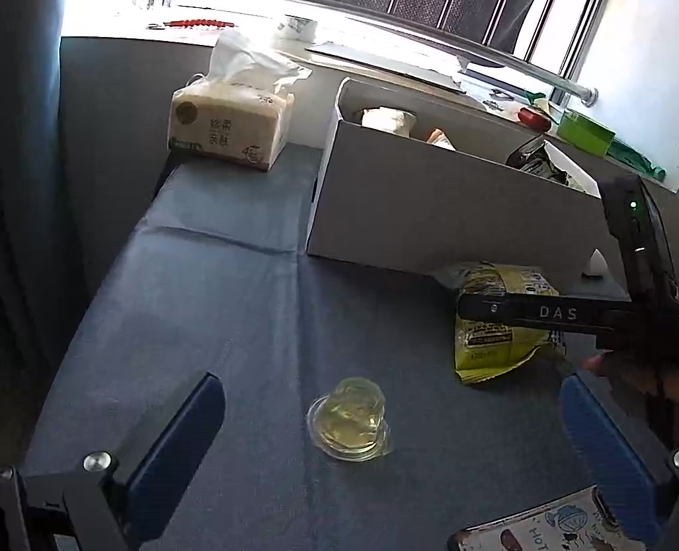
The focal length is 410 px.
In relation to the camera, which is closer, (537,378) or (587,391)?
(587,391)

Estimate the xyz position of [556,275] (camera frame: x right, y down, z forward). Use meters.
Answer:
(0.218, 0.002, 0.371)

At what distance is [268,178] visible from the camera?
0.443 metres

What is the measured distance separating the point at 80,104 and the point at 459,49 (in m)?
0.836

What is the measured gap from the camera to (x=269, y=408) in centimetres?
21.9

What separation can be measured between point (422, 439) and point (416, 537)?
0.208ft

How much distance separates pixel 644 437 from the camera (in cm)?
6.6

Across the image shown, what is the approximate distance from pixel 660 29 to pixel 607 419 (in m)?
1.089

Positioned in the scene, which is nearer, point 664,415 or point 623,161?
point 664,415

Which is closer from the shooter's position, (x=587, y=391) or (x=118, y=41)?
(x=587, y=391)

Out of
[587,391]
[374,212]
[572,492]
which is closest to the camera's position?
[587,391]

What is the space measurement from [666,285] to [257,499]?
0.235m

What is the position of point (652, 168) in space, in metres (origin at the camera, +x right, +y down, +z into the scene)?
(0.659, -0.225, 0.656)

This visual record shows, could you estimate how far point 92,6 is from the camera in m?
0.519

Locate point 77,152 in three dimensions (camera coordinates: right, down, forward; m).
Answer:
(-0.421, -0.183, 0.525)

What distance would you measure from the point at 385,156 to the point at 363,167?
1.8 cm

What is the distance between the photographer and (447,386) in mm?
261

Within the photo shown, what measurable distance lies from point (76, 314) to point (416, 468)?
0.692 m

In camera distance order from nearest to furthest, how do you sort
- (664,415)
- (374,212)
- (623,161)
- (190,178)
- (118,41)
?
(664,415), (374,212), (190,178), (118,41), (623,161)

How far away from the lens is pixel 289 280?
313mm

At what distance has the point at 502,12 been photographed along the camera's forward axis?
0.793 meters

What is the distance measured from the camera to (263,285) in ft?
0.990

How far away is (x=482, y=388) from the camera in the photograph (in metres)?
0.264
